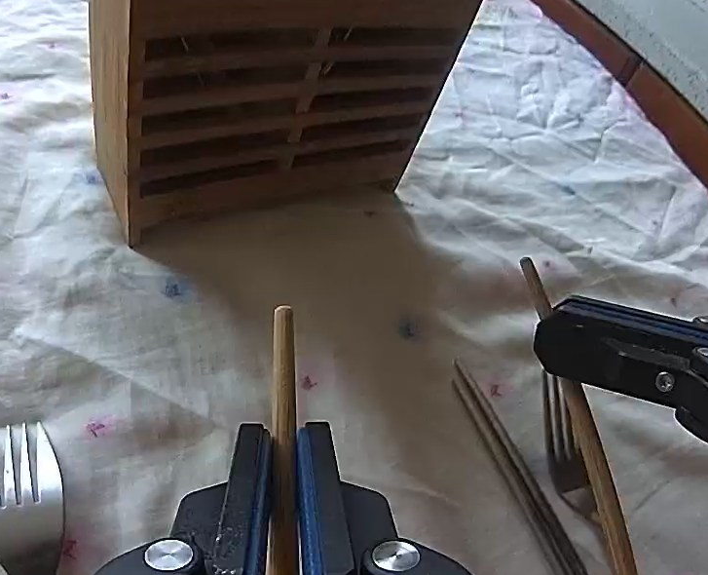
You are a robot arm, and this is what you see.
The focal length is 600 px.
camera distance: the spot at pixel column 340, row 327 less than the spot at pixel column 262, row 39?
No
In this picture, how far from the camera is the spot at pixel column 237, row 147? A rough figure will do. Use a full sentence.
The depth of the spot at pixel column 237, row 147 is 23 centimetres.
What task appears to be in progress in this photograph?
Picking up chopsticks with grippers
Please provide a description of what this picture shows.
Two black grippers are positioned at wooden sticks resembling chopsticks above a pale patterned cloth, on which there are also forks, a pair of thin dark sticks and a slatted wooden box.
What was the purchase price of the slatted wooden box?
The price of the box cannot be determined from the photograph.
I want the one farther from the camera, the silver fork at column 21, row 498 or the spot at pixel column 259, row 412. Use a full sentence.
In this photo, of the silver fork at column 21, row 498 and the spot at pixel column 259, row 412, the more distant one is the spot at pixel column 259, row 412.
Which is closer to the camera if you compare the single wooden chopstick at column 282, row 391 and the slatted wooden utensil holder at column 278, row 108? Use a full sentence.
Of the single wooden chopstick at column 282, row 391 and the slatted wooden utensil holder at column 278, row 108, the lower depth value goes to the single wooden chopstick.
